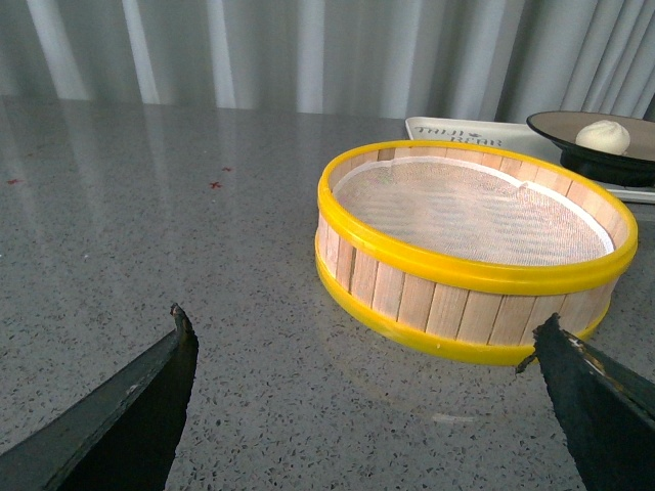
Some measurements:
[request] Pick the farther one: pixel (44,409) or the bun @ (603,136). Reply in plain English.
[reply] Of pixel (44,409) and the bun @ (603,136), the one sitting further away is the bun @ (603,136).
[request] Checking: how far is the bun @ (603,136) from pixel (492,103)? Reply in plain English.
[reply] Going straight from the bun @ (603,136) to pixel (492,103) covers 26.6cm.
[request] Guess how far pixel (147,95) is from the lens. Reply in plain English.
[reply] The camera's distance to pixel (147,95) comes out to 71.4cm.
